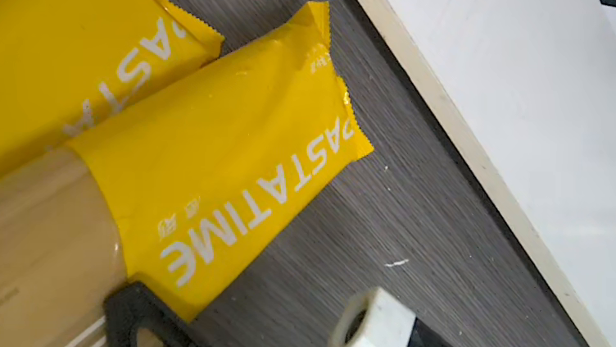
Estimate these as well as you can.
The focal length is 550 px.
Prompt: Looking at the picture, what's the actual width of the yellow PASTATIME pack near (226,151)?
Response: 78 mm

